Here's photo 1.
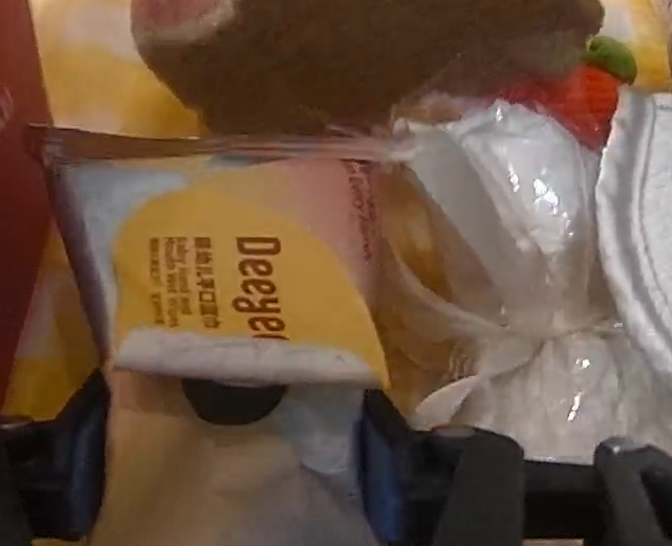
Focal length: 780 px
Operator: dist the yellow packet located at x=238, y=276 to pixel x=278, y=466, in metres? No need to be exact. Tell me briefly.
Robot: Around 0.03 m, point to point.
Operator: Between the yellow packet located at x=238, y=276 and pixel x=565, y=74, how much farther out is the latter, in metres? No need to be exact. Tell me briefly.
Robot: It's 0.09 m farther away.
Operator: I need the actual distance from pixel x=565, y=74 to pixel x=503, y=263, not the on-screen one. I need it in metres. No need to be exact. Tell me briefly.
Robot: That's roughly 0.07 m.
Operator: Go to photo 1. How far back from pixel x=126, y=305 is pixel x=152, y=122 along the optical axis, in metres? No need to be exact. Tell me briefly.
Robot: Roughly 0.12 m.
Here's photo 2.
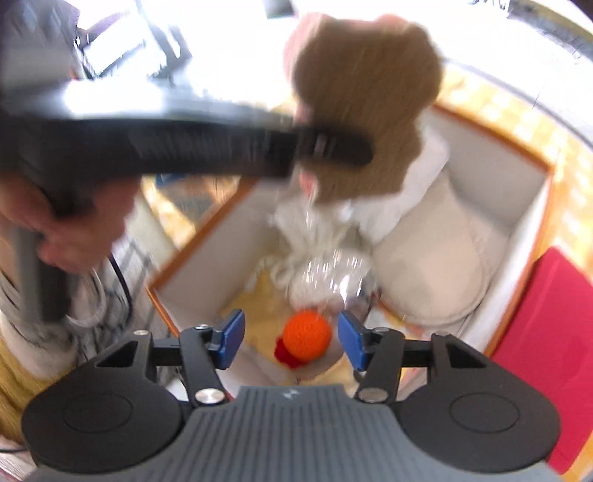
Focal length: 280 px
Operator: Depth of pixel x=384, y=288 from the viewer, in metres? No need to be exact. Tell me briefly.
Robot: The depth is 0.26 m.
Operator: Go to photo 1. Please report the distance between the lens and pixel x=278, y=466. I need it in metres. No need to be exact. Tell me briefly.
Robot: That's 0.11 m.
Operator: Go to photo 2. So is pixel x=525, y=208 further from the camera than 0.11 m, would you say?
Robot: yes
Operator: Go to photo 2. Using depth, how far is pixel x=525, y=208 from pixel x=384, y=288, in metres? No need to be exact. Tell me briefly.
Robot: About 0.17 m.
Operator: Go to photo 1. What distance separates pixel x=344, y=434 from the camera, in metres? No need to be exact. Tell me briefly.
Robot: 0.11 m.
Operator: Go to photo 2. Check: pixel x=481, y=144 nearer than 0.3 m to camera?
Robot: yes
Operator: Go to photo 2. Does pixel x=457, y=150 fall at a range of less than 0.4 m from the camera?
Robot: yes
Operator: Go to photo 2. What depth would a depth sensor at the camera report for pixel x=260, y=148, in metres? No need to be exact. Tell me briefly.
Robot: I'd say 0.10 m.
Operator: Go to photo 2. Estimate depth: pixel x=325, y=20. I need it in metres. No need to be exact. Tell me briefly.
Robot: It's about 0.08 m away.
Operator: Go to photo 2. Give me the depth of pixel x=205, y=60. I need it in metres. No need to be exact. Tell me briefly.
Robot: 1.76 m from the camera.
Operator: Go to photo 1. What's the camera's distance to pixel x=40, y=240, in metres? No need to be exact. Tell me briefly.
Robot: It's roughly 0.20 m from the lens.
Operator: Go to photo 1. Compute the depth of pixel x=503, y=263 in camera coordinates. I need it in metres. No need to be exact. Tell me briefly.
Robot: Depth: 0.18 m.
